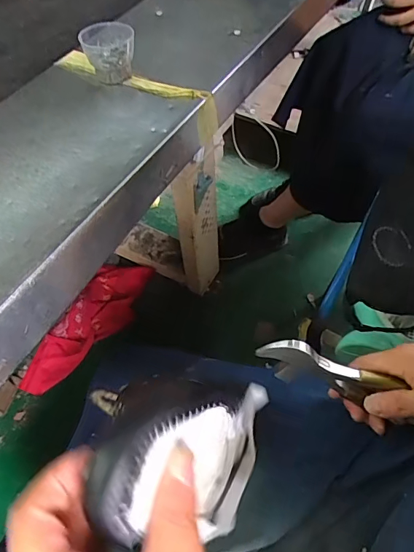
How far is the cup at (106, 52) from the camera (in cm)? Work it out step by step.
Endpoints: (106, 21), (106, 84)
Physical size ≈ 7.6 cm
Size in the image = 84 - 21 = 63 px
Focal length ≈ 430 px
Depth = focal length · physical size / size in the image = 430 · 7.6 / 63 = 51.9 cm
